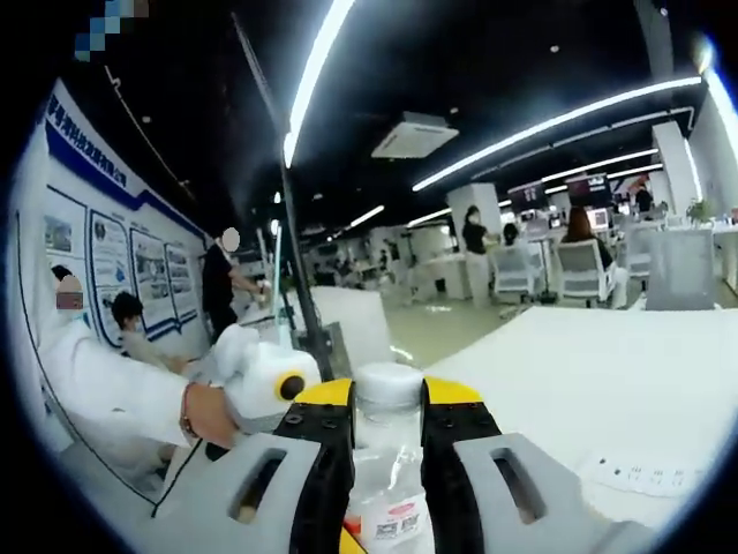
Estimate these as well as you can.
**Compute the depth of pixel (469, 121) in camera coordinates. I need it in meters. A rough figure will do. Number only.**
2.89

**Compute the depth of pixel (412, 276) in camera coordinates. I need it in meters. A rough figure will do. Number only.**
4.87

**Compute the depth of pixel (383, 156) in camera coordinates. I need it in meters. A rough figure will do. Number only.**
3.27

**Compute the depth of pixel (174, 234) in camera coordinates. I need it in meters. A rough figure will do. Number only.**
3.05

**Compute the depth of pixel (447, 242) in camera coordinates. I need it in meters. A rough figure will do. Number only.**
5.27

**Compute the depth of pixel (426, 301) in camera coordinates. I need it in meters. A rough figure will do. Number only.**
4.62

